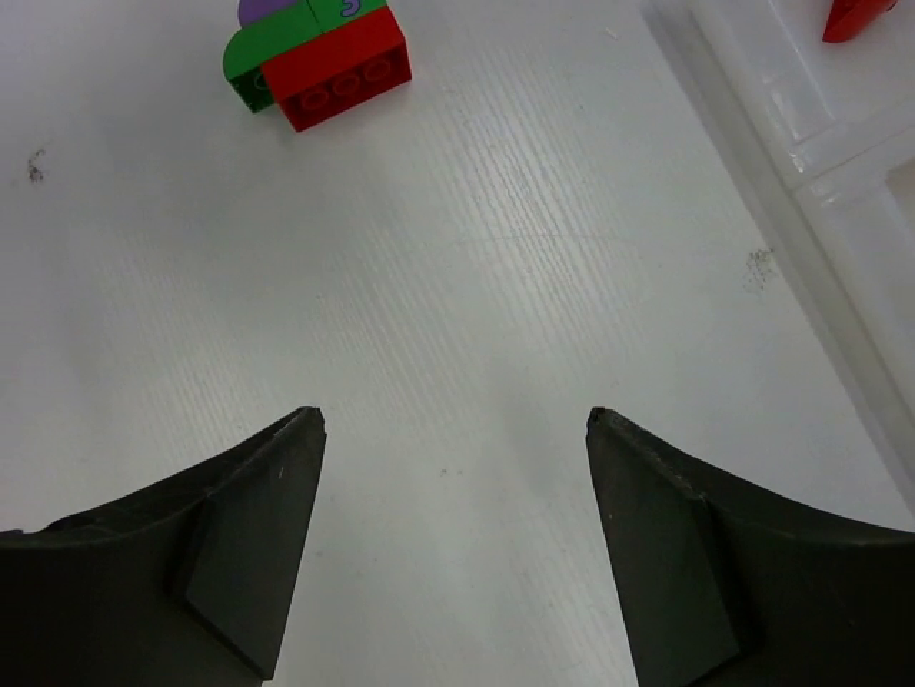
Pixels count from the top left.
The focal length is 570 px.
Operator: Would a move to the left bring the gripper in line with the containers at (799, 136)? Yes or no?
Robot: No.
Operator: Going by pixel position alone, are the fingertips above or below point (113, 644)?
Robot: Above.
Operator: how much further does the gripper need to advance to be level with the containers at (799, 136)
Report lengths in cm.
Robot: Around 13.5 cm.
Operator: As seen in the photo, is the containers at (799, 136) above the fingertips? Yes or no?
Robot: Yes.
